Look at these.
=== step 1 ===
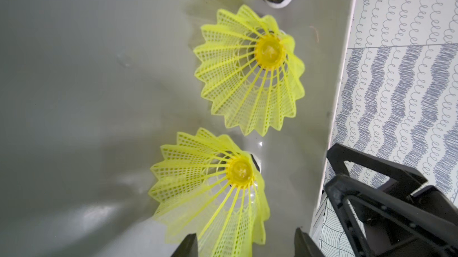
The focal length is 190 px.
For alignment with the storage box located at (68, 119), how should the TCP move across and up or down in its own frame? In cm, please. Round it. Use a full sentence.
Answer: The lateral and vertical move bringing the gripper in line with the storage box located at (68, 119) is 7 cm left and 6 cm up.
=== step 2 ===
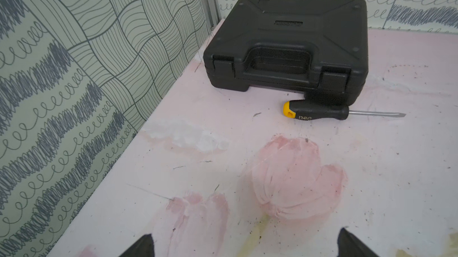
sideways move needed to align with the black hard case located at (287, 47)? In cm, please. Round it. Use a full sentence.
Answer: For the fingers to line up with the black hard case located at (287, 47), the hand should shift 6 cm right.
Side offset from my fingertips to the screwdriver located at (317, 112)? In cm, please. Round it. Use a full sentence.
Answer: The TCP must translate sideways to align with the screwdriver located at (317, 112), by 10 cm right.
